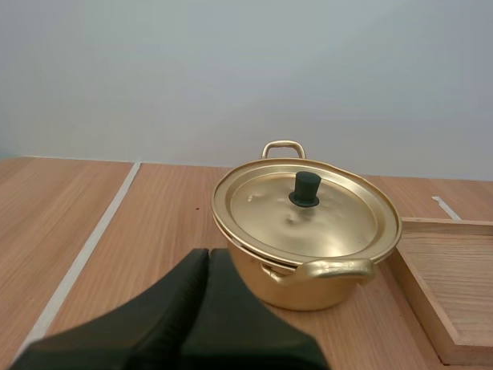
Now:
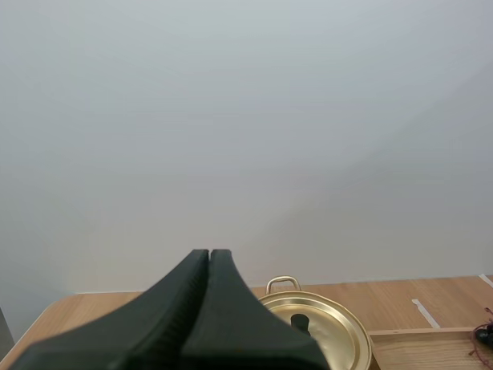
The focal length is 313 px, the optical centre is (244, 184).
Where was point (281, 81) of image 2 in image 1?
out of view
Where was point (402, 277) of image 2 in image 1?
[420, 174]
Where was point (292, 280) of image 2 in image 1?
[296, 146]
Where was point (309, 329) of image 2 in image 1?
[318, 195]
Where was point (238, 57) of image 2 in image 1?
out of view
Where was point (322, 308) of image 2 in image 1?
[334, 179]
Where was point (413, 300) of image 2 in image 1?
[433, 197]
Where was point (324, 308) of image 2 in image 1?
[336, 179]
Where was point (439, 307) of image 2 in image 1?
[464, 206]
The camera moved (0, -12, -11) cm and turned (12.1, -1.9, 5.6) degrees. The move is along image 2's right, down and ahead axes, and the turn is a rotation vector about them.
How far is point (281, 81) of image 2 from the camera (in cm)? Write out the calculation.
Match in image 1: out of view, so can't triangulate
Estimated depth ~ 47.6 cm
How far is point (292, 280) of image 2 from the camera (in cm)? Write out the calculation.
Match in image 1: (296, 146)
Lens distortion: small
With the camera's turn undone = (296, 146) rotated by (-12.1, 1.9, -5.6) degrees = (306, 207)
Parallax in y = 207 - 280 = -73 px
Pixels from centre = 207 - 184 = 23 px
Depth = (focal length * move down - pixels from centre * move ahead) / parallax = (313 * (-12) - 23 * (-11)) / (-73) = (-3756 - (-253)) / (-73) = -3503 / (-73) = 48.0 cm
